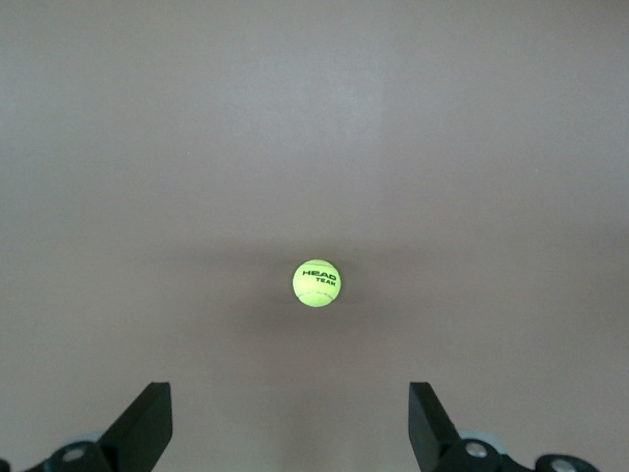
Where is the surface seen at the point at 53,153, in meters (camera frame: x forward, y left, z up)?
(0.565, 0.369, 0.117)

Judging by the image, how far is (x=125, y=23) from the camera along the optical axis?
533mm

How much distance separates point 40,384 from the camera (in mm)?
630

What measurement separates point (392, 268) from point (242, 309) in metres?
0.233

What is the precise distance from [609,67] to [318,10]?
400 millimetres

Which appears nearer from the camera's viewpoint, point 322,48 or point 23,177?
point 322,48

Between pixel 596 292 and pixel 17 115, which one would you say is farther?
pixel 596 292

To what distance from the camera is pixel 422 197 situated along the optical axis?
1.875 ft

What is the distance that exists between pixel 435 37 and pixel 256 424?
62.9cm

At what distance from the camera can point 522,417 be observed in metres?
0.630

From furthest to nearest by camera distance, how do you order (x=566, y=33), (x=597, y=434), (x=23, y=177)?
(x=597, y=434) → (x=23, y=177) → (x=566, y=33)

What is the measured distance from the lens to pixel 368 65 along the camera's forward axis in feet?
1.770

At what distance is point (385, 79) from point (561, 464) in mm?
521

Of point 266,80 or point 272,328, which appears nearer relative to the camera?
point 266,80

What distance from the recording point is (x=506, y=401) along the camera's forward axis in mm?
626

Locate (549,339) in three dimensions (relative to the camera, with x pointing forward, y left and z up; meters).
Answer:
(0.607, -0.359, -0.158)

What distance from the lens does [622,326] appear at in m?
0.602

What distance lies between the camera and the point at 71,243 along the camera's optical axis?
589mm

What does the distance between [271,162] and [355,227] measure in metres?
0.151

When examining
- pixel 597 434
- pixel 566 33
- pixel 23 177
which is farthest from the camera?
pixel 597 434

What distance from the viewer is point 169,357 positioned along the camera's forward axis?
619 millimetres

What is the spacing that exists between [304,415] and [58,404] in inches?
15.43

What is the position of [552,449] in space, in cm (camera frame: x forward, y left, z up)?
(63.9, -38.4, -34.5)
